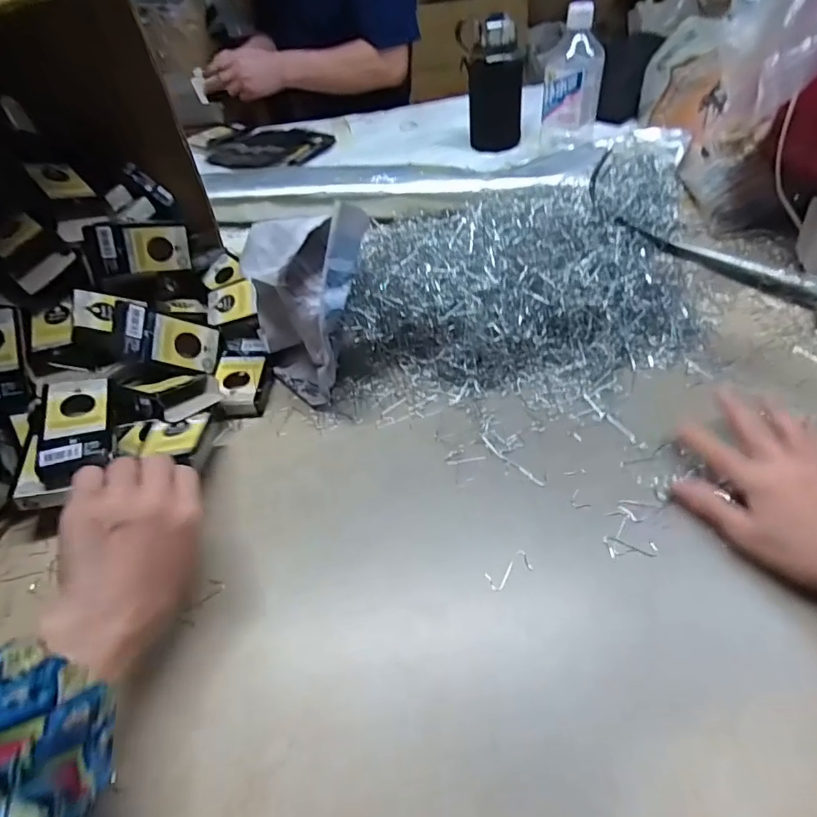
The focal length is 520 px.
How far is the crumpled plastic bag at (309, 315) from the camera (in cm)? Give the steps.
Opposite edges: (353, 205), (309, 405)
Physical size ~ 18.7 cm
Size in the image = sqrt((353 - 309)**2 + (405 - 205)**2) = 205 px
Depth = focal length * physical size / size in the image = 520 * 18.7 / 205 = 47.4 cm
